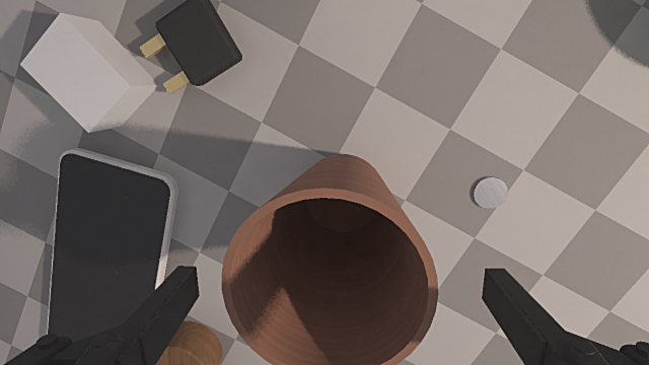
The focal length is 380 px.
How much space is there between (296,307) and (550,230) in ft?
0.513

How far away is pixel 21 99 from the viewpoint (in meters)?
0.230

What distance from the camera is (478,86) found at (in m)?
0.204

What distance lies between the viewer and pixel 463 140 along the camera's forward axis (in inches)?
8.35

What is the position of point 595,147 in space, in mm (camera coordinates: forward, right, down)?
(207, 146, -19)

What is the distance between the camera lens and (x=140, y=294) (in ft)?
0.817

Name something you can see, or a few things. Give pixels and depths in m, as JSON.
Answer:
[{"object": "cup", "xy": [331, 272], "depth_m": 0.190}, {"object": "plug", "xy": [194, 44], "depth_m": 0.198}, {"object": "phone", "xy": [106, 241], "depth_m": 0.241}, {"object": "coin", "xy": [490, 192], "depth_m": 0.216}, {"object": "cylinder", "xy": [193, 347], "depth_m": 0.240}, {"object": "block", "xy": [88, 72], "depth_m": 0.193}]

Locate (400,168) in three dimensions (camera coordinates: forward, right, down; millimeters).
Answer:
(220, 43, -8)

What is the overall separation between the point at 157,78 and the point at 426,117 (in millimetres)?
153

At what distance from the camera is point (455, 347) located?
24.7 cm

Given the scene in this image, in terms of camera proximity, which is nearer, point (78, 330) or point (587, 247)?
point (587, 247)

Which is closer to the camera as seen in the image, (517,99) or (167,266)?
(517,99)

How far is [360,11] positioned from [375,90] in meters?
0.041

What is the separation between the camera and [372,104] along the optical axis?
212 mm

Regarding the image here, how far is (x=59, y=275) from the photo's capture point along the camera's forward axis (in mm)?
251

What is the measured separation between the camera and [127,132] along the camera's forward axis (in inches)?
9.02

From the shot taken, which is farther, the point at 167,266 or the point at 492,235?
the point at 167,266

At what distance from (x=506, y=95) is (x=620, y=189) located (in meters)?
0.083
